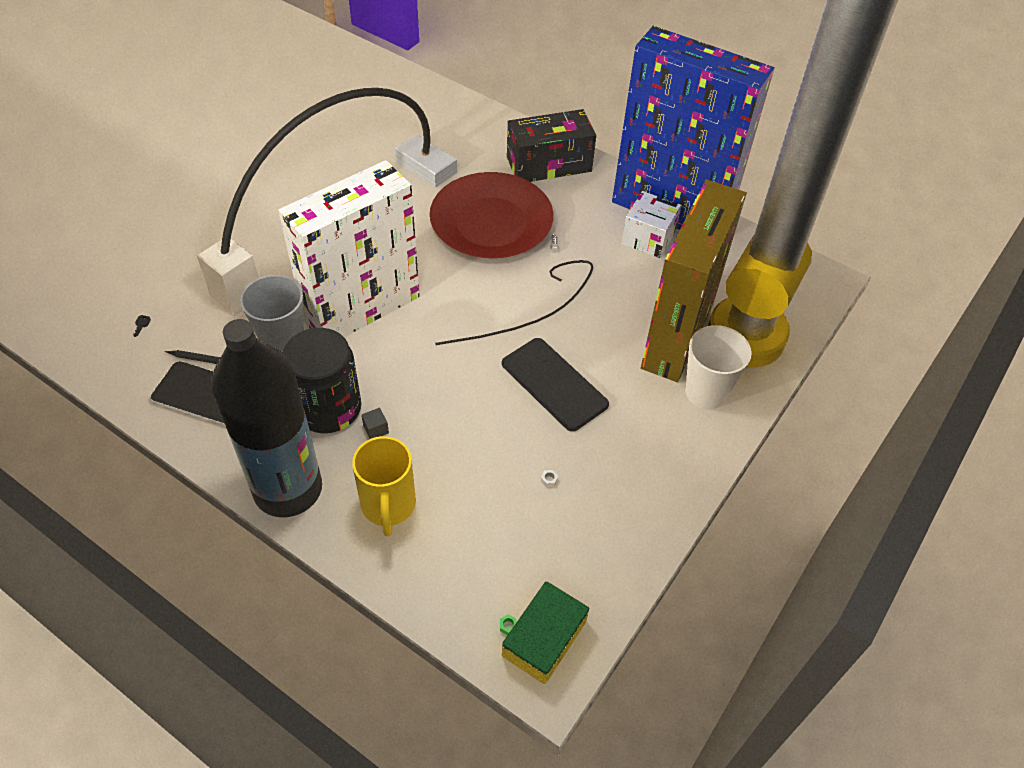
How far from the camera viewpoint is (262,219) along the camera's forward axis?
1.492 metres

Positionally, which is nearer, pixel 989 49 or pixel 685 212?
pixel 685 212

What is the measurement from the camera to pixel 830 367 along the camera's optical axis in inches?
88.48

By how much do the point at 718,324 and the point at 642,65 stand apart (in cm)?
37.7

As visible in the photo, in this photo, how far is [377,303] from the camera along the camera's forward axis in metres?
1.351

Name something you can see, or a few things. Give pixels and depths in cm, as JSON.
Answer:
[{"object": "mug", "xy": [384, 469], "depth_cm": 119.7}, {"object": "cube", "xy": [375, 423], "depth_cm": 123.7}]

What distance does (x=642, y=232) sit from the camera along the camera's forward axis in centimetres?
144.4

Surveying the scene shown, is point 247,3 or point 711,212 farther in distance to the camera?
point 247,3

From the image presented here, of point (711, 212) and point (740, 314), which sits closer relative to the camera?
point (711, 212)

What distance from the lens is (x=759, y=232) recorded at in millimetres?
1197

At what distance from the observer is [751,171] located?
2.656 metres

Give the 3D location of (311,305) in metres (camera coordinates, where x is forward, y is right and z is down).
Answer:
(1.291, -0.273, -0.107)

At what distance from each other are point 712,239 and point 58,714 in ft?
4.687

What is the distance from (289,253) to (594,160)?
59.1cm

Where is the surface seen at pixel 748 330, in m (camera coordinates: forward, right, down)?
(1.314, 0.328, -0.074)

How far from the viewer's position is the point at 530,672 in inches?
41.82

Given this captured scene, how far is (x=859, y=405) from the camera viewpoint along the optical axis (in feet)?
7.163

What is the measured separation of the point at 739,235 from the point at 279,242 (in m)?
0.720
